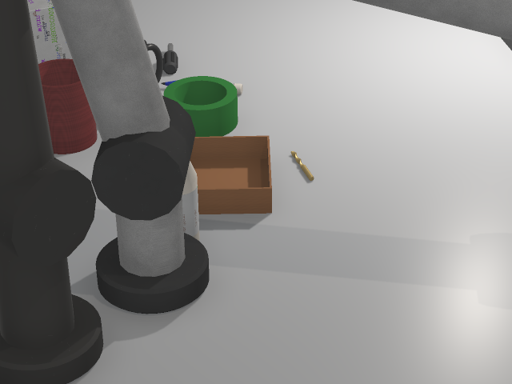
From where this photo was taken, how far away is the tray at <233, 174>?
(a) 252 centimeters
(b) 164 centimeters
(b) 164 centimeters
Compared with pixel <214, 330>, is pixel <259, 181> closer to the camera?
(a) No
(b) Yes
(a) No
Measured from the camera, is pixel <134, 250> farther than pixel <37, 23>?
(a) No
(b) Yes
(a) No
Of the two, the mug at <66, 107> and pixel <164, 376>, which is closest to the camera?
(a) pixel <164, 376>
(b) the mug at <66, 107>
(a) pixel <164, 376>
please estimate depth for pixel <286, 353>
(a) 133 centimeters
(b) 229 centimeters
(a) 133 centimeters
So how far is the tray at <233, 174> from the mug at <66, 107>?
(a) 41 centimeters
(b) 24 centimeters
(b) 24 centimeters
